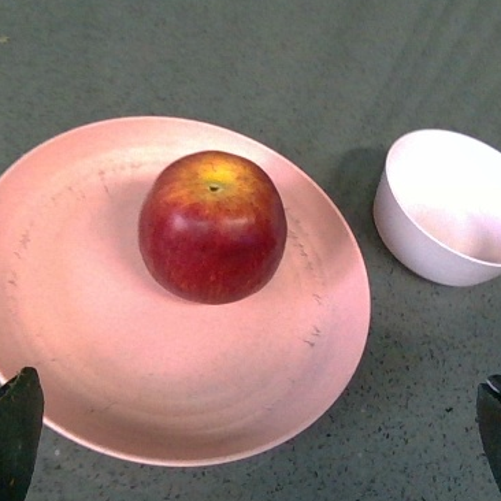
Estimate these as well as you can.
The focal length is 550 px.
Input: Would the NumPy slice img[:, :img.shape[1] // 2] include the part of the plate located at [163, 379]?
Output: yes
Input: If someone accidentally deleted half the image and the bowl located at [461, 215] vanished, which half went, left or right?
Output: right
